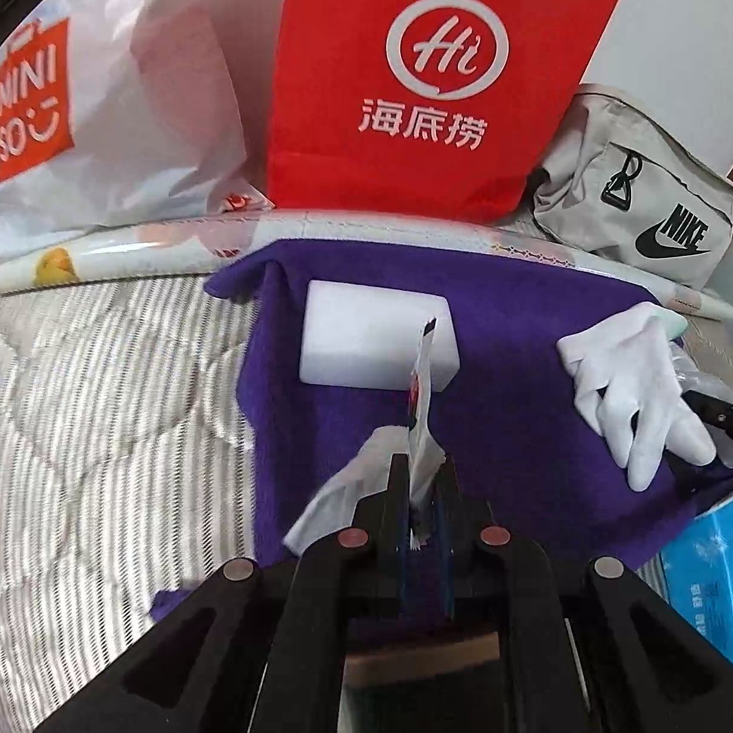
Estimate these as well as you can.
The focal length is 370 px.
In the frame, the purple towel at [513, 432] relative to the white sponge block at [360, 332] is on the right.
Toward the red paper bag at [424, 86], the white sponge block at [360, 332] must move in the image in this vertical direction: up.
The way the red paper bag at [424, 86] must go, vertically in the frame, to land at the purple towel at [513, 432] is down.
